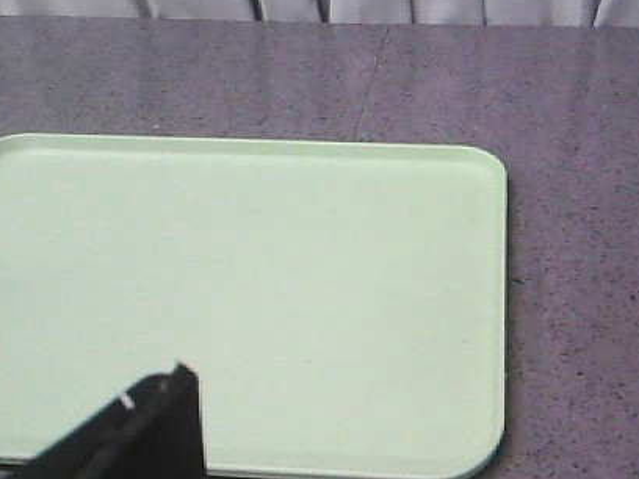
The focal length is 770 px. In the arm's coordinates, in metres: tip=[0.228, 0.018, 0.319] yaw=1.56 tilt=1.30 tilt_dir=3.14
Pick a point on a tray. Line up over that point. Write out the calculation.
Tray: at (323, 277)
Where the gripper would land: below the picture
Gap right in the picture ≈ -0.077 m
Gap up in the picture ≈ 0.262 m
Picture right, in the arm's axes = (cos(yaw), sin(yaw)) = (cos(1.56), sin(1.56)) = (0.011, 1.000)
Picture up, in the arm's axes = (-sin(yaw), cos(yaw)) = (-1.000, 0.011)
Move = gap right × picture right + gap up × picture up = -0.077 × (0.011, 1.000) + 0.262 × (-1.000, 0.011) = (-0.263, -0.074) m
New position = tip + move = (0.228, 0.018) + (-0.263, -0.074) = (-0.035, -0.056) m
Distance to move = √((-0.263)² + (-0.074)²) = 0.273 m
Lined up before moving (within 0.02 m)? 0.273 ≥ 0.02, so no
